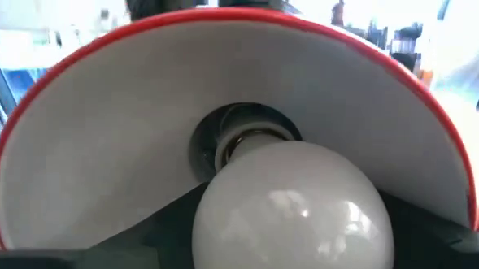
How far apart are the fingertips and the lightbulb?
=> 2.0 in
